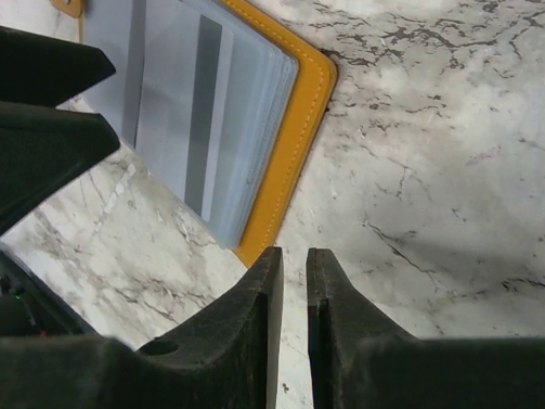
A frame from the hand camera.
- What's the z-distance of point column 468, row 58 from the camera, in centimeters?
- 12.0 cm
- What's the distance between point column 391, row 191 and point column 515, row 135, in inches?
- 1.7 in
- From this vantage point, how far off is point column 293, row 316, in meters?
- 0.209 m
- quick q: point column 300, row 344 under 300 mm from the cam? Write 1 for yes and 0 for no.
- 1
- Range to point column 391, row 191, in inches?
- 5.9 in
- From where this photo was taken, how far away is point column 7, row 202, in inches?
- 6.3 in
